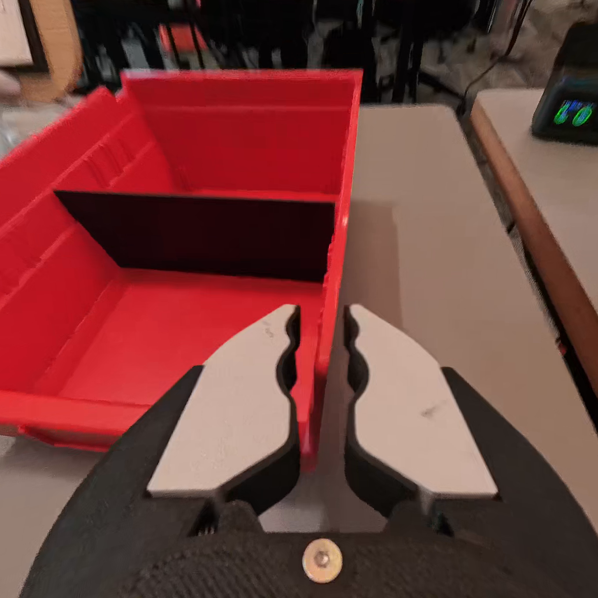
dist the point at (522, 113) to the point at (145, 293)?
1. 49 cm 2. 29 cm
1.
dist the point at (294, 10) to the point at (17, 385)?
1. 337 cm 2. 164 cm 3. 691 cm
2.
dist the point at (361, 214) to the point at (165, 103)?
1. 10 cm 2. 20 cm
2.
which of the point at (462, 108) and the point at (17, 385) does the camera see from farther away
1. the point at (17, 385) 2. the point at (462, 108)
2.
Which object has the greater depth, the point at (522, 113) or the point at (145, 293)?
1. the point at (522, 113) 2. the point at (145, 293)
1.
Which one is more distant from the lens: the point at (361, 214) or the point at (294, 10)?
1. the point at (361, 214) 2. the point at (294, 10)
2.
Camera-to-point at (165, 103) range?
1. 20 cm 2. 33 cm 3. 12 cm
2.
